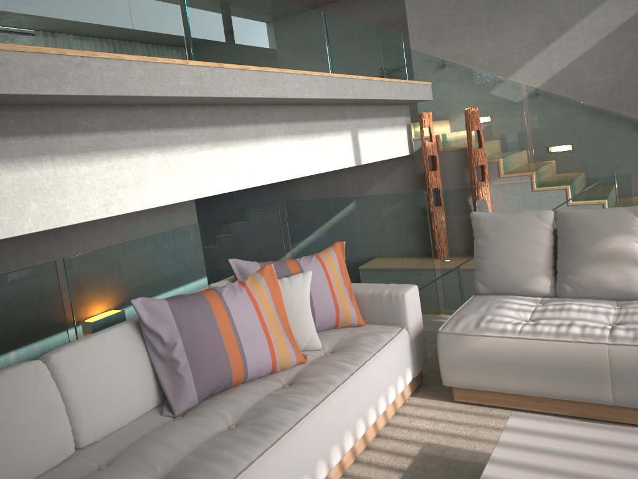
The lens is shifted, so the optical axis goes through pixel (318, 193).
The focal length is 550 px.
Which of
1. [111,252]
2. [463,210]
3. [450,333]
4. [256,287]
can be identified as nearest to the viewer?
[256,287]

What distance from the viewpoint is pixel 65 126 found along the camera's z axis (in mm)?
2659

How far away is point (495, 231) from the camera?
3.29 m

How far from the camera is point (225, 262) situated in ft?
14.0

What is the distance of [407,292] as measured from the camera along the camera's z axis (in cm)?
299

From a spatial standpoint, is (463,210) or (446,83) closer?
(463,210)

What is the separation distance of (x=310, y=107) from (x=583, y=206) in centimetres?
218

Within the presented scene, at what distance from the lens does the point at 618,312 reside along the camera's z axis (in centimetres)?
274

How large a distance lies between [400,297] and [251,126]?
164 cm

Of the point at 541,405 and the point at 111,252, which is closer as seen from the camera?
the point at 541,405

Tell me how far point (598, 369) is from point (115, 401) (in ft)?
6.77

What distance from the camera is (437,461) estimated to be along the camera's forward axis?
2.37 m

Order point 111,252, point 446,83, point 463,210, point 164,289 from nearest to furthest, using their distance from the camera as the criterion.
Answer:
1. point 111,252
2. point 164,289
3. point 463,210
4. point 446,83

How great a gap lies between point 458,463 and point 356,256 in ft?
7.78

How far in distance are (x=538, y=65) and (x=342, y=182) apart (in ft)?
9.31

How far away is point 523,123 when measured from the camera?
5790 millimetres

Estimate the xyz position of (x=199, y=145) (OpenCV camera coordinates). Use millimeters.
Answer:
(-745, -295, 3419)

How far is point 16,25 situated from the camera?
241cm

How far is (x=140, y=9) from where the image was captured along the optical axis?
2997 mm

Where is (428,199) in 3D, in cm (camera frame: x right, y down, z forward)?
(122, 7, 616)

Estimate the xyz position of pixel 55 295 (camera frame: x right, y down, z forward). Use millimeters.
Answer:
(-1480, 572, 3089)

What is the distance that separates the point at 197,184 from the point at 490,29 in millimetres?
5174

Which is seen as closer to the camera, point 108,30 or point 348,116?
point 108,30
